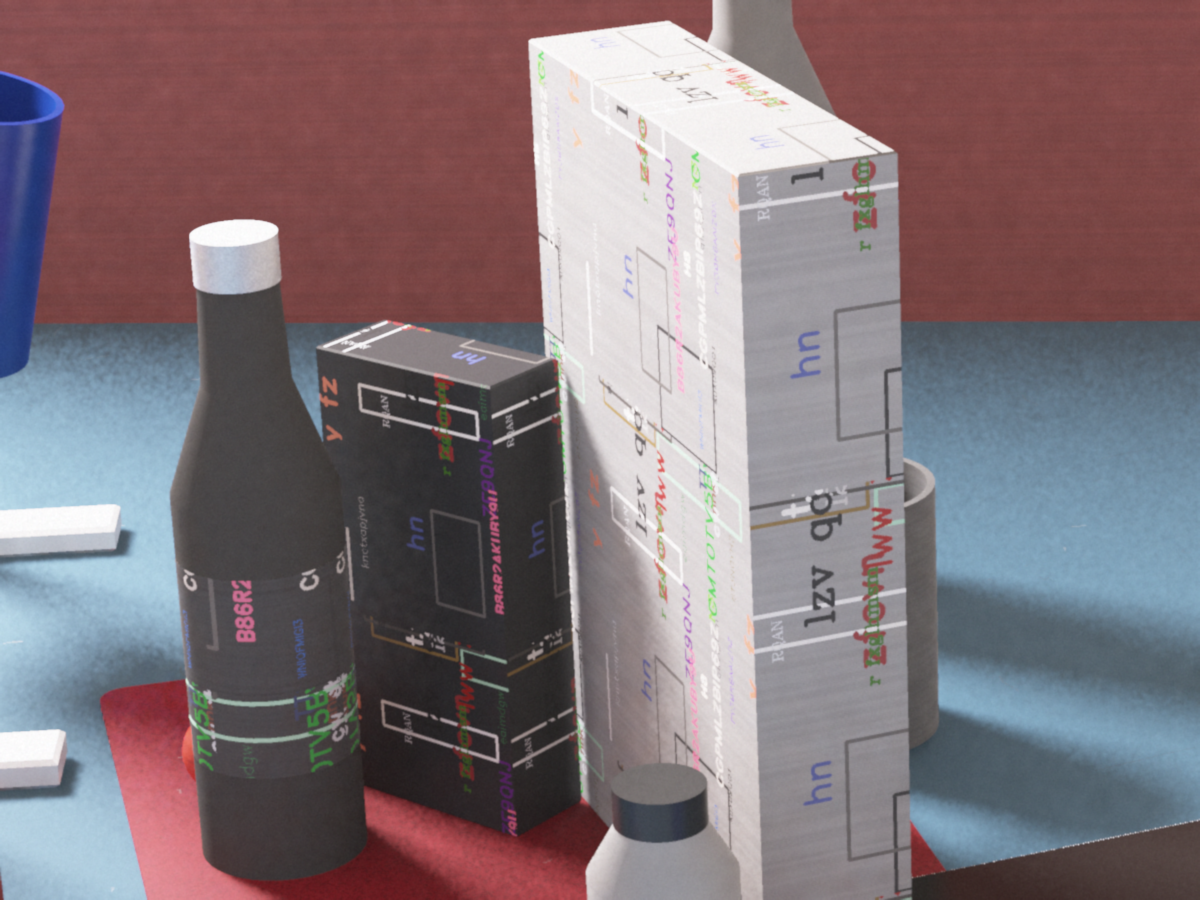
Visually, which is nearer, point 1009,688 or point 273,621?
point 273,621

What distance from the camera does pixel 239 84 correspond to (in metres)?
1.876

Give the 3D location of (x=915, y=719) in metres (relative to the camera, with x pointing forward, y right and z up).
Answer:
(1.385, 0.119, -0.101)

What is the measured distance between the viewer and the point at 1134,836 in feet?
4.239

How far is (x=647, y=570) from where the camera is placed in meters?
1.246

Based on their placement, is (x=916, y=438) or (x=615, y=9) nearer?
(x=916, y=438)

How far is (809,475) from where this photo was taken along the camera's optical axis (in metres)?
1.146

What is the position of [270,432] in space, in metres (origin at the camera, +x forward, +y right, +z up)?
(1.263, -0.113, 0.006)

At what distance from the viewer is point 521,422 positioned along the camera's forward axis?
128.9 centimetres

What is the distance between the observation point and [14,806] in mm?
1382

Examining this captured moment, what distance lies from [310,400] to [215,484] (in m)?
0.539

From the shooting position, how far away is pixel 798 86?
1461 mm

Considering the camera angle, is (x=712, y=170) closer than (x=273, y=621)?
Yes

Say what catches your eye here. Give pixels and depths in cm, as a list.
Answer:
- bottle (263,586): 127.0 cm

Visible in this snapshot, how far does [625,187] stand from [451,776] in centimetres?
25.6

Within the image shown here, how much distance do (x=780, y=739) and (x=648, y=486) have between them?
0.352 ft

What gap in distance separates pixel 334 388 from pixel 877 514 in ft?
0.820

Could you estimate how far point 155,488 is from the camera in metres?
1.696
